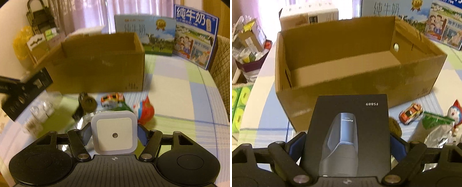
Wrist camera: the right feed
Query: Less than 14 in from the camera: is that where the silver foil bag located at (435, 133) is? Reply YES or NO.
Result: YES
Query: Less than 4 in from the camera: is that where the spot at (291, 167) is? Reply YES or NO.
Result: YES
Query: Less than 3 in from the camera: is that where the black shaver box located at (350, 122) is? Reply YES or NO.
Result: NO
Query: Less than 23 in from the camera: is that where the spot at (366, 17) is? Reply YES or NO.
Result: YES
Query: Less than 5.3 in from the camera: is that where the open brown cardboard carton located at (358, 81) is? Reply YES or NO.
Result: NO
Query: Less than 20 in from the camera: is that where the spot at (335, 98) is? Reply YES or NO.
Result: YES
